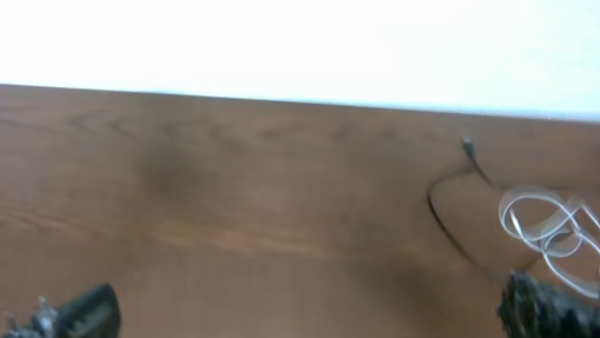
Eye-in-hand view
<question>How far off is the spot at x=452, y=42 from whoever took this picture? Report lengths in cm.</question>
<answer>66.6 centimetres</answer>
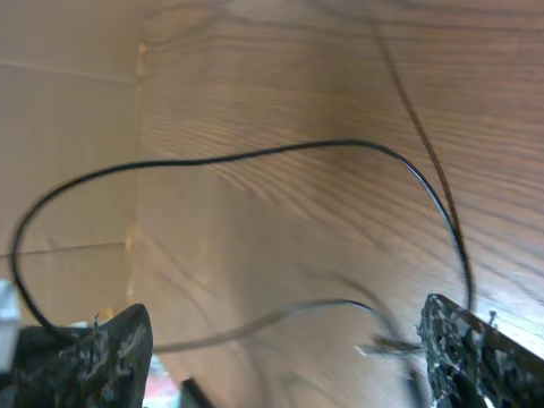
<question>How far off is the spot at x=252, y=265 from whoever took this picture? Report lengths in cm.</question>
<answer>52.0 centimetres</answer>
